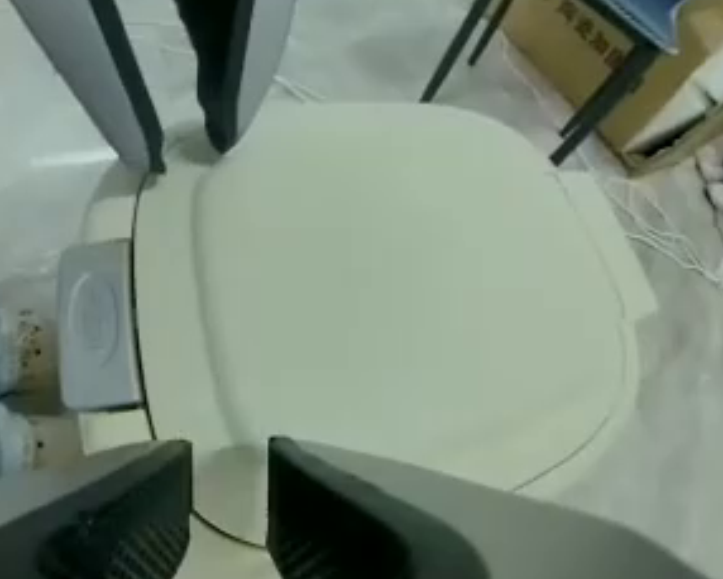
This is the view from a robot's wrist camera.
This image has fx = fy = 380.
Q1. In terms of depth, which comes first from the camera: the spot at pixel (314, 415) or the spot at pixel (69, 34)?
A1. The spot at pixel (69, 34).

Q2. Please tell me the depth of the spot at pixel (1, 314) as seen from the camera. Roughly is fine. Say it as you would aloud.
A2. Fifteen inches.

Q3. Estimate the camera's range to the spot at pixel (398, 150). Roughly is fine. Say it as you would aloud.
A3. Eight inches.

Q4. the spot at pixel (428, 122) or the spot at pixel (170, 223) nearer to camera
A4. The spot at pixel (170, 223).

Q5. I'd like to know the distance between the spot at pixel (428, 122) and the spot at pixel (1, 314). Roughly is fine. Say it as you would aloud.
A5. Twenty-two inches.

